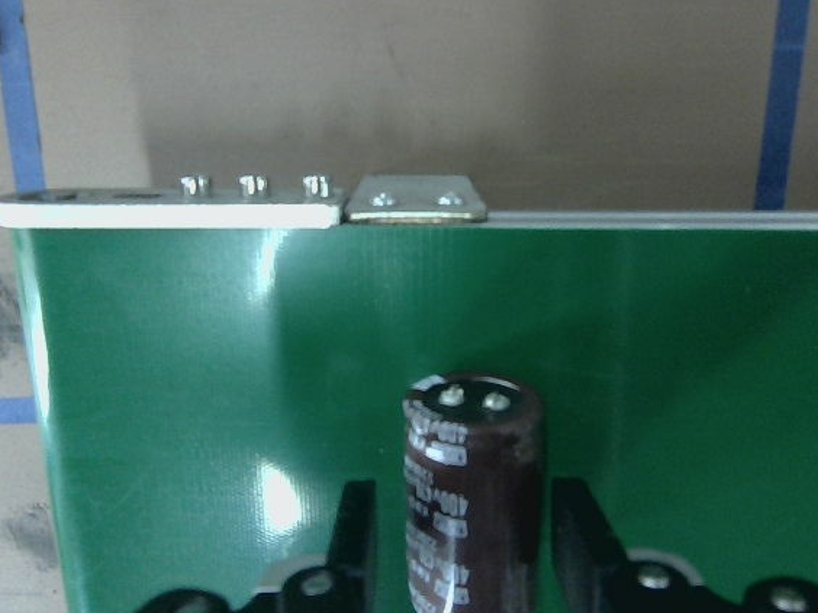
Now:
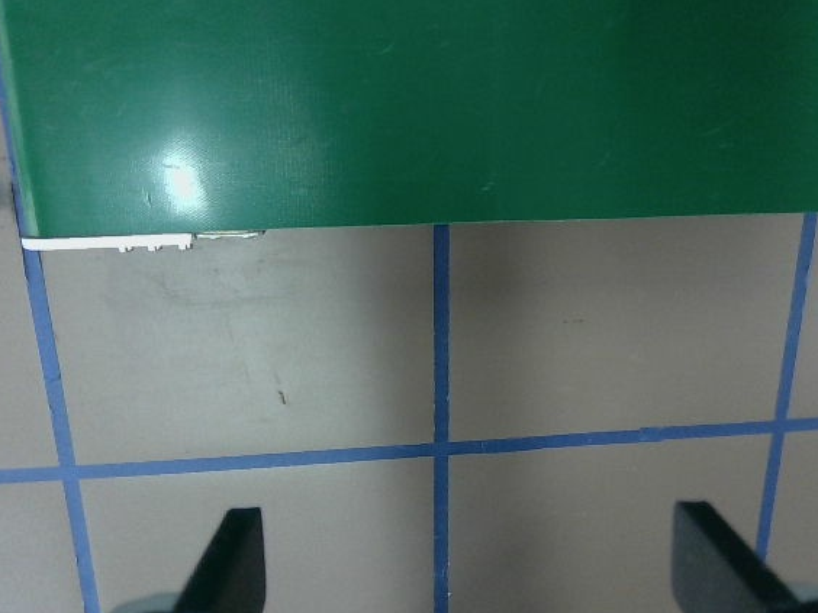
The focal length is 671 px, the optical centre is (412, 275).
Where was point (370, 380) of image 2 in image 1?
out of view
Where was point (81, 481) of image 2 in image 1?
out of view
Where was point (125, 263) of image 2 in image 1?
out of view
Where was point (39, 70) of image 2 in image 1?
[111, 500]
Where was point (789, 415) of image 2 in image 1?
out of view
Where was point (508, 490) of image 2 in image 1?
out of view
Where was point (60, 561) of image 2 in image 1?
out of view
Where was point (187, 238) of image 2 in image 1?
out of view
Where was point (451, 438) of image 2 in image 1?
out of view
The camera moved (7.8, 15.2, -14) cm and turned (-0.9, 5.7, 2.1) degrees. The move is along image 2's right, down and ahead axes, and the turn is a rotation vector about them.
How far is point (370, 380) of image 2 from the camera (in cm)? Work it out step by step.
Match in image 1: out of view, so can't triangulate
Estimated depth ≈ 43.4 cm
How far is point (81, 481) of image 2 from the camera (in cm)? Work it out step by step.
Match in image 1: out of view, so can't triangulate
Estimated depth ≈ 43.3 cm
